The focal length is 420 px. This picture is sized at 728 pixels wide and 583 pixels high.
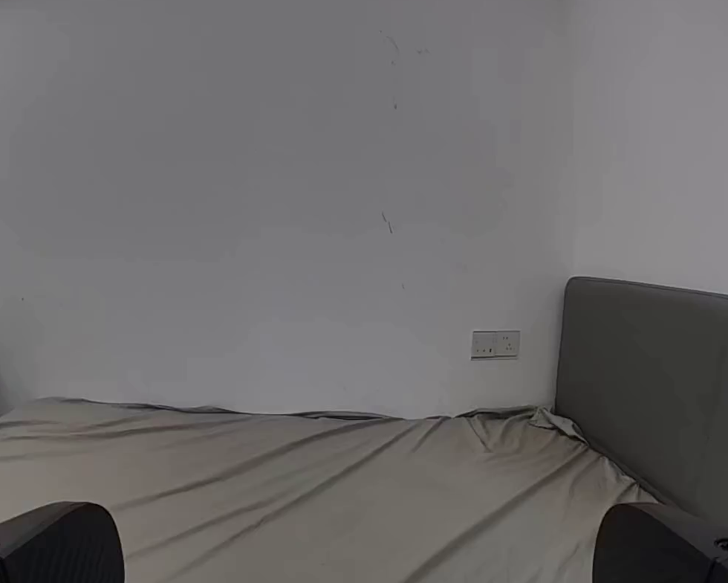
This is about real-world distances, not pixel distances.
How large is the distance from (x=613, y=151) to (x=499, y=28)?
0.618 metres

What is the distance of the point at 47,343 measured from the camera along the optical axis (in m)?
1.304

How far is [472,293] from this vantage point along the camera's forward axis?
4.594 ft

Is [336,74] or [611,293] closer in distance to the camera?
[611,293]

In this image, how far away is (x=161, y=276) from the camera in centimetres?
131.9

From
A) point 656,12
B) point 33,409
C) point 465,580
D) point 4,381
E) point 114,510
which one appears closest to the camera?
point 465,580

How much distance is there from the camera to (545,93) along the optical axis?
135.5cm

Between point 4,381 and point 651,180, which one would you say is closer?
point 651,180

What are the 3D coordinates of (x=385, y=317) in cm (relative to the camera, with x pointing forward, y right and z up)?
(138.8, 7.2, -8.6)

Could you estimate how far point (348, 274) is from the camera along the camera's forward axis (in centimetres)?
136.6

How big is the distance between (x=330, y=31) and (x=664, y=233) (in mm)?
1225

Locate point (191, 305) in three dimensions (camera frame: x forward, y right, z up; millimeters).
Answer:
(1336, -576, -42)

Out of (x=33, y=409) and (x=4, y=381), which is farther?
(x=4, y=381)

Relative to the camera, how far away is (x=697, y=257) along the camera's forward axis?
829 millimetres

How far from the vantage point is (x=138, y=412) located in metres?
1.286

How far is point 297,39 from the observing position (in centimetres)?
128.3

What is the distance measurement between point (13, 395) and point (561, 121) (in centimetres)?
240.2

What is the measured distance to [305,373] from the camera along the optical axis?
1.386 meters

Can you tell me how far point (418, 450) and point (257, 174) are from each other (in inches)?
38.94

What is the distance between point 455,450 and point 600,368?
0.506 meters

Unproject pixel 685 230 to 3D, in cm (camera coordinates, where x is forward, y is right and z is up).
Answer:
(87.0, 81.4, 16.2)

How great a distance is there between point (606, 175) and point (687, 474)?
933 millimetres

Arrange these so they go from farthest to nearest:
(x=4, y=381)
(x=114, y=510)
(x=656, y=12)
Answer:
(x=4, y=381) > (x=656, y=12) > (x=114, y=510)
